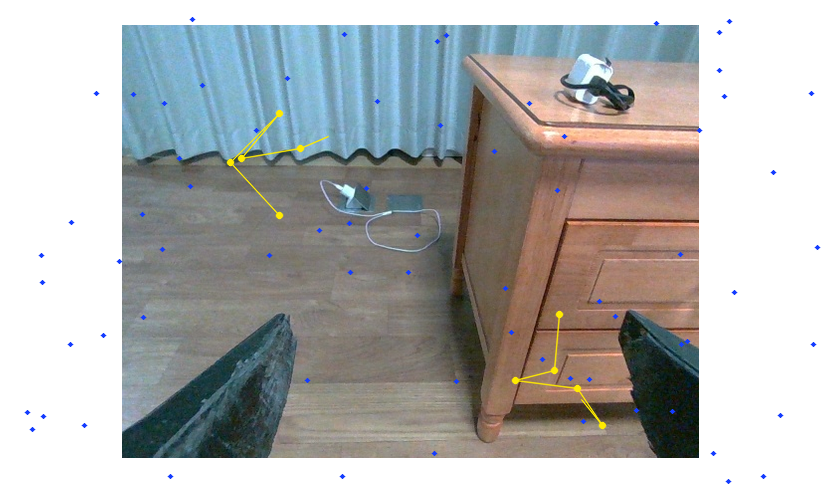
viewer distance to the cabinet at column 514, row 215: 43.6cm
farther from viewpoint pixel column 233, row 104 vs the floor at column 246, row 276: pixel column 233, row 104
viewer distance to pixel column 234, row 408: 7.4cm
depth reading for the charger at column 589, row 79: 37.9cm
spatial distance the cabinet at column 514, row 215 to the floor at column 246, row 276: 77.3cm
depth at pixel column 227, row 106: 147.5cm
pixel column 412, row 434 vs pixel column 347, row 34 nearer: pixel column 412, row 434
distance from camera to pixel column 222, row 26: 132.9cm
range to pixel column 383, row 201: 136.7cm
